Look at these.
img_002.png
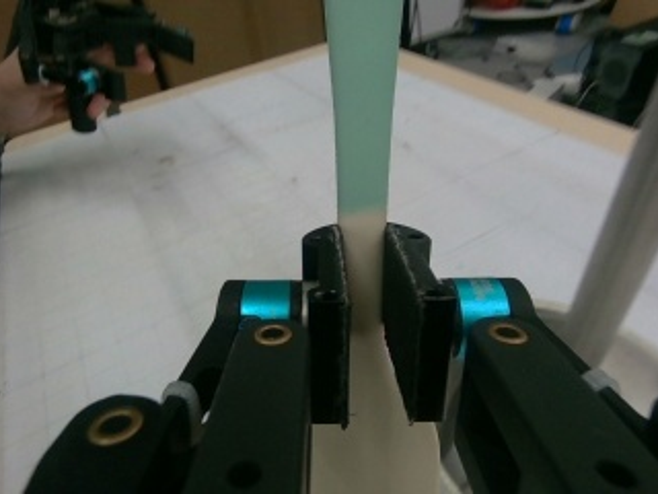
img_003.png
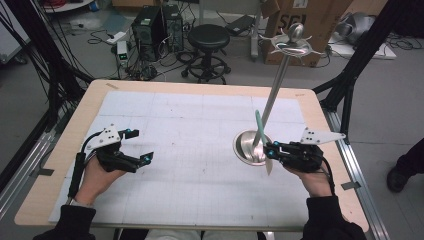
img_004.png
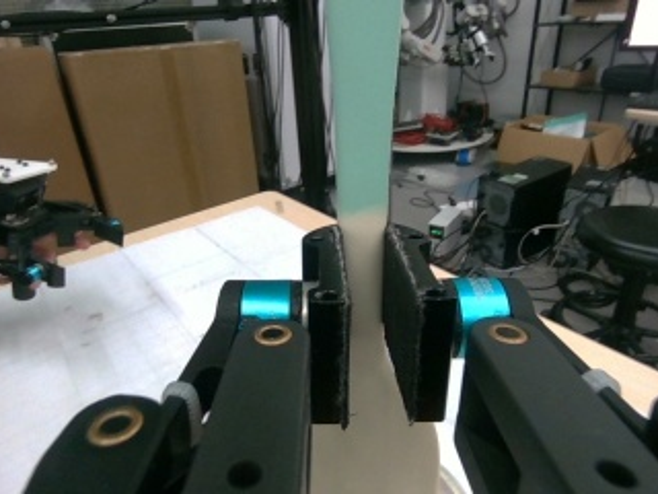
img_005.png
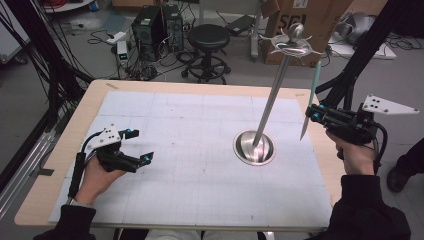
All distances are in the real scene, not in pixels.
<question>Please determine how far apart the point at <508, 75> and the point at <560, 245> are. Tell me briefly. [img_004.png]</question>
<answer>Roughly 1.865 m in a straight line.</answer>
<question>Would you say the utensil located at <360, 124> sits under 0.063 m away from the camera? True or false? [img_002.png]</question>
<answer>false</answer>
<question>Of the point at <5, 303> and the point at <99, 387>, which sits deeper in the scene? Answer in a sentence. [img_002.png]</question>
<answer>The point at <5, 303> is farther.</answer>
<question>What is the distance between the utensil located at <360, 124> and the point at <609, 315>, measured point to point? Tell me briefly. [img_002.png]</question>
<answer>Roughly 0.136 m.</answer>
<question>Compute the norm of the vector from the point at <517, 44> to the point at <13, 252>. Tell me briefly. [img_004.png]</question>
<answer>3.283 m</answer>
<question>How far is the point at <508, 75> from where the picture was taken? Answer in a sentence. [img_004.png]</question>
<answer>The camera is 3.096 m from the point at <508, 75>.</answer>
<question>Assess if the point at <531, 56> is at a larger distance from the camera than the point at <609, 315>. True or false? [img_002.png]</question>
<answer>true</answer>
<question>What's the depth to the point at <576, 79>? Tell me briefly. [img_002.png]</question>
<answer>Close to 1.796 m.</answer>
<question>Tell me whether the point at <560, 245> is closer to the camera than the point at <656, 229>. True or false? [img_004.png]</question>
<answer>false</answer>
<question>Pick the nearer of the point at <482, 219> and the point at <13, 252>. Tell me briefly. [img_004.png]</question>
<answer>the point at <13, 252></answer>
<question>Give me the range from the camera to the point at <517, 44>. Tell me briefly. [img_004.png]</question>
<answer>2.982 m, roughly.</answer>
